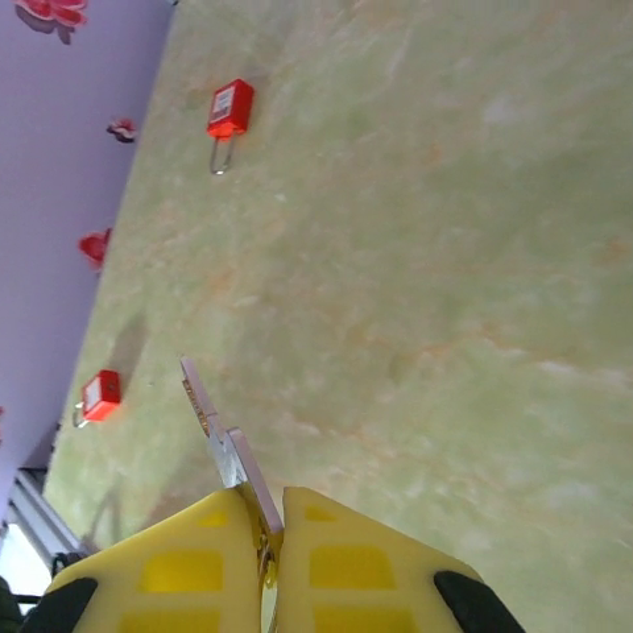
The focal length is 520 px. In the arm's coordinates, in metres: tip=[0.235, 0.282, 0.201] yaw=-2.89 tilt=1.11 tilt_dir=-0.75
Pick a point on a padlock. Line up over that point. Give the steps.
Padlock: pixel (232, 99)
Where the gripper would land: (604, 526)
Error right in the picture ≈ -0.195 m
Error up in the picture ≈ 0.368 m
Picture right, in the arm's axes = (cos(yaw), sin(yaw)) = (cos(-2.89), sin(-2.89)) = (-0.969, -0.249)
Picture up, in the arm's axes = (-sin(yaw), cos(yaw)) = (0.249, -0.969)
Move = error right · picture right + error up · picture up = -0.195 · (-0.969, -0.249) + 0.368 · (0.249, -0.969) = (0.281, -0.308) m
Goal = tip + move = (0.235, 0.282) + (0.281, -0.308) = (0.516, -0.026) m
Length of the move = √(0.281² + (-0.308)²) = 0.417 m
Already lined up (within 0.02 m)? 0.417 ≥ 0.02, so no
